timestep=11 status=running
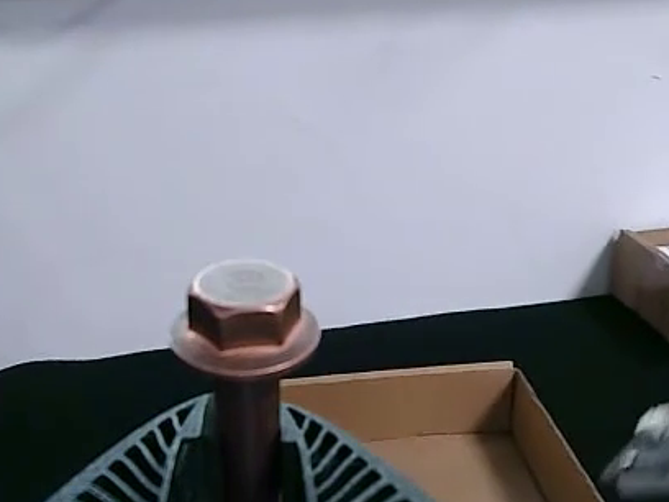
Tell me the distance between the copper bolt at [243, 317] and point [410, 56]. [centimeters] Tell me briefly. Around 53 cm, point to point.
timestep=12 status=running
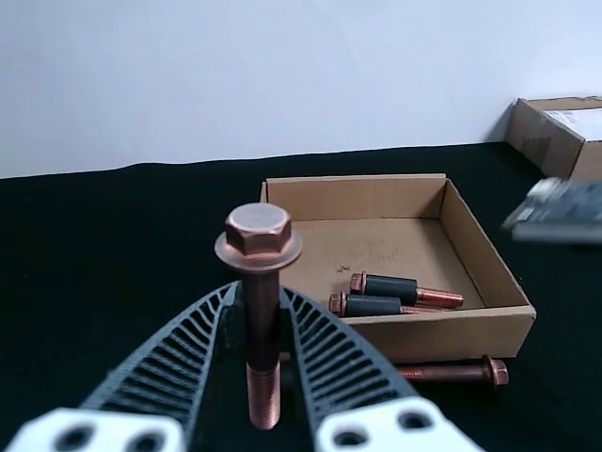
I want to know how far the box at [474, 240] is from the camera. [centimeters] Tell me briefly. I'd estimate 32 cm.
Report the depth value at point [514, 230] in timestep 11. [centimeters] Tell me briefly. Estimated at 66 cm.
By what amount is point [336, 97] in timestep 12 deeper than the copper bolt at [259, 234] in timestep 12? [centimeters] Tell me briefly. The gap is 40 cm.
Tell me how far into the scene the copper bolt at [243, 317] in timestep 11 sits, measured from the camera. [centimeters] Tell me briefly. 10 cm, roughly.
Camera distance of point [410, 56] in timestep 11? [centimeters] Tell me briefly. Maybe 60 cm.
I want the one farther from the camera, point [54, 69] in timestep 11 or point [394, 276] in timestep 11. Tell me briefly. Point [394, 276] in timestep 11 is the farther one.
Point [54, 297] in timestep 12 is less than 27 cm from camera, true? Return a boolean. False
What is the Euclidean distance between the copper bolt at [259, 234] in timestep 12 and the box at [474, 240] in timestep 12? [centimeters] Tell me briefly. I get 26 cm.
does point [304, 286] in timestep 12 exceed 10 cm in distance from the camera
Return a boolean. True
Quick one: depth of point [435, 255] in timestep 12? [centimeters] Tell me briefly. Looks like 35 cm.
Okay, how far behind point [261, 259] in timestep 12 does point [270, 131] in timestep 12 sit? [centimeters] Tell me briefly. 42 cm farther.
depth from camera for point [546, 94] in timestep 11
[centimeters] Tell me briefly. Around 62 cm.
